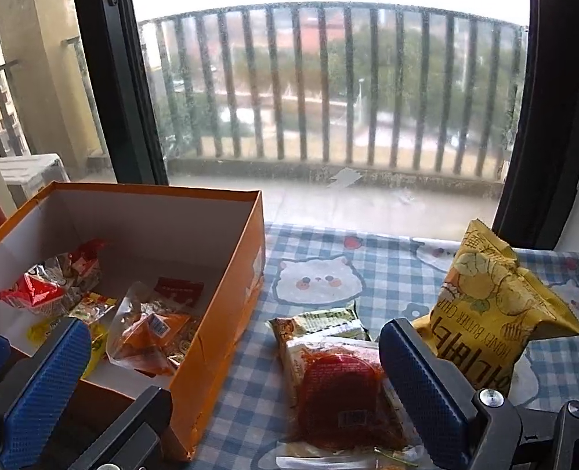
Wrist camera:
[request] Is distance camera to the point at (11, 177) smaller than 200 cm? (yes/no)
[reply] Yes.
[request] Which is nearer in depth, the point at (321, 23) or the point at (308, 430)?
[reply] The point at (308, 430).
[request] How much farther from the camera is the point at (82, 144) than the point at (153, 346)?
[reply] Around 188.5 cm.
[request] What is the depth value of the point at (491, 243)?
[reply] Around 29.5 cm.
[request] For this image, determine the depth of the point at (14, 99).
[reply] Around 189.2 cm.
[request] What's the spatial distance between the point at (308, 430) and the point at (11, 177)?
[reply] Around 169.3 cm.
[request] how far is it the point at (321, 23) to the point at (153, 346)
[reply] Around 51.7 cm.
